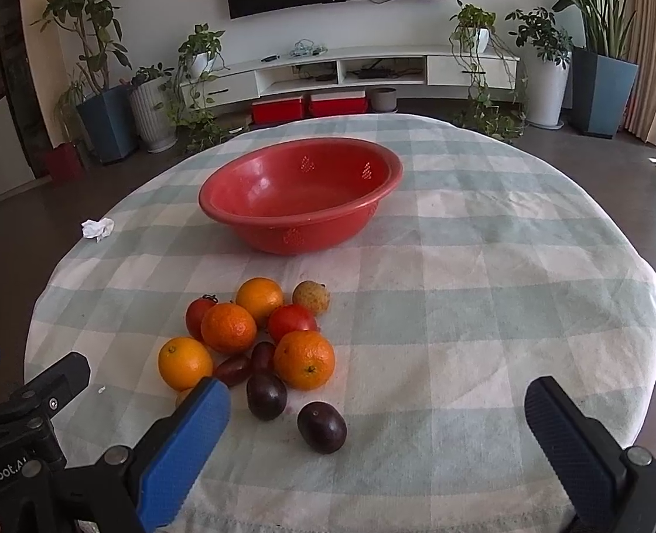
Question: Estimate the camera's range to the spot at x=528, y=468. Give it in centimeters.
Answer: 15.4

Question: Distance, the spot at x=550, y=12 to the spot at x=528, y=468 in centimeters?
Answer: 235.5

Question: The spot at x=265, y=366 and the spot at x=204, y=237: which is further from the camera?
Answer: spot at x=204, y=237

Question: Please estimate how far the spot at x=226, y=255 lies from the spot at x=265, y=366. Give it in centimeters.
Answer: 15.7

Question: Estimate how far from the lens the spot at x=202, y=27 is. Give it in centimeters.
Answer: 184.3

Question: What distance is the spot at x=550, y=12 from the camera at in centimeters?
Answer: 141.0

